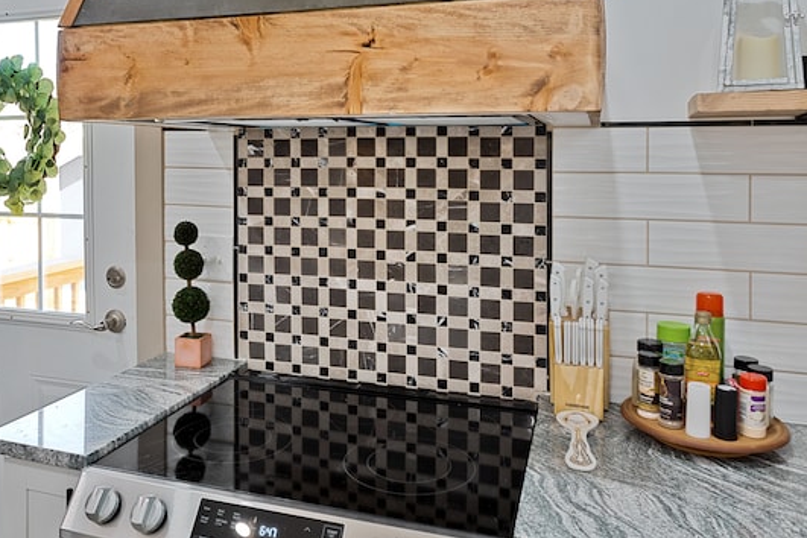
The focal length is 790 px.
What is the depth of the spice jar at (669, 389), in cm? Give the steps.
Edge pixels: (671, 361), (671, 426)
True span: about 12.5 cm
Span in the image = 426 - 361 = 65 px
Depth = focal length * true span / span in the image = 790 * 12.5 / 65 = 151.9 cm
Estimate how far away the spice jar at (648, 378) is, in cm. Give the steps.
Edge pixels: (648, 338), (645, 417)
True span: about 15.5 cm
Span in the image = sqrt((648 - 645)^2 + (417 - 338)^2) = 79 px
Depth = focal length * true span / span in the image = 790 * 15.5 / 79 = 155.0 cm
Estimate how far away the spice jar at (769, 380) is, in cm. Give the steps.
Edge pixels: (754, 363), (771, 423)
True span: about 11.5 cm
Span in the image = sqrt((771 - 754)^2 + (423 - 363)^2) = 62 px
Depth = focal length * true span / span in the image = 790 * 11.5 / 62 = 146.5 cm
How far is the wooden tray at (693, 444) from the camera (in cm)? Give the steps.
Edge pixels: (620, 414), (790, 440)
True span: about 31.3 cm
Span in the image = sqrt((790 - 620)^2 + (440 - 414)^2) = 172 px
Depth = focal length * true span / span in the image = 790 * 31.3 / 172 = 143.8 cm
